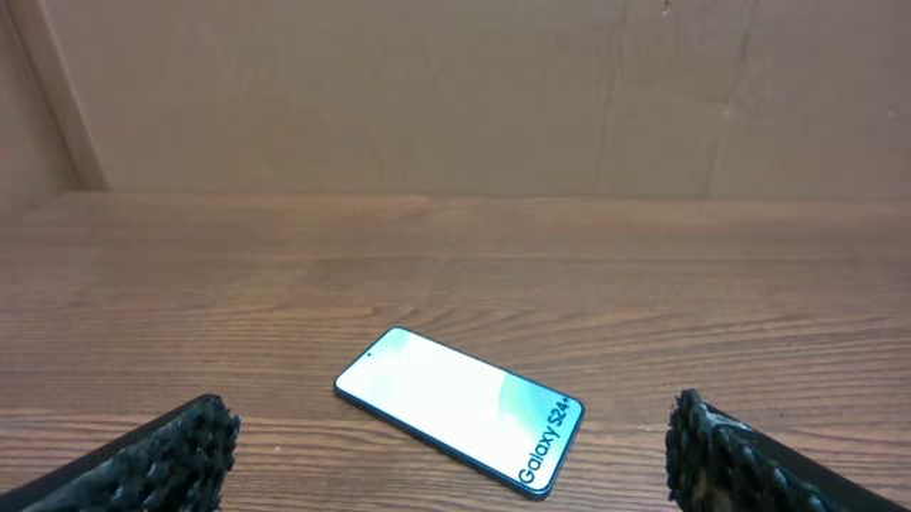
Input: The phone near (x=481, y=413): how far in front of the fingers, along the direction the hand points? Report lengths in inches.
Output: I'd say 5.9 inches.
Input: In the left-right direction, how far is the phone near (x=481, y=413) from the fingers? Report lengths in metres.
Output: 0.016 metres to the right, more or less.
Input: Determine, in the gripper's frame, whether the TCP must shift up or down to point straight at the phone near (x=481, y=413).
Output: Move the gripper down.
